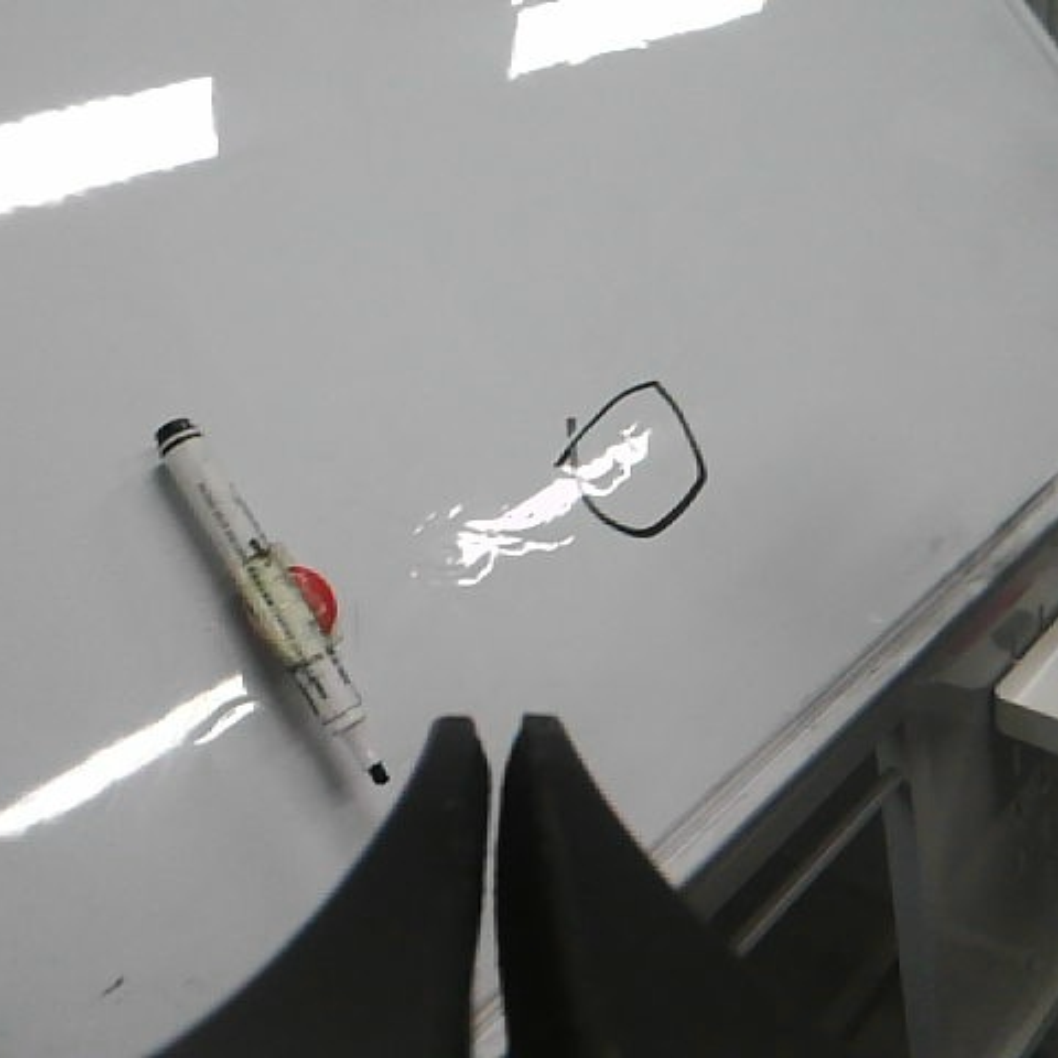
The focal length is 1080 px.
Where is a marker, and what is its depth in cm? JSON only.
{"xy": [285, 618], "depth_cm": 34.3}
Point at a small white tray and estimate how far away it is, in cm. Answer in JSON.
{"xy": [1054, 704], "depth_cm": 65.8}
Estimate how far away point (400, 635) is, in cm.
38.5
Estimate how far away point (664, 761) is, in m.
0.420
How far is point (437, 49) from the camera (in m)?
0.483
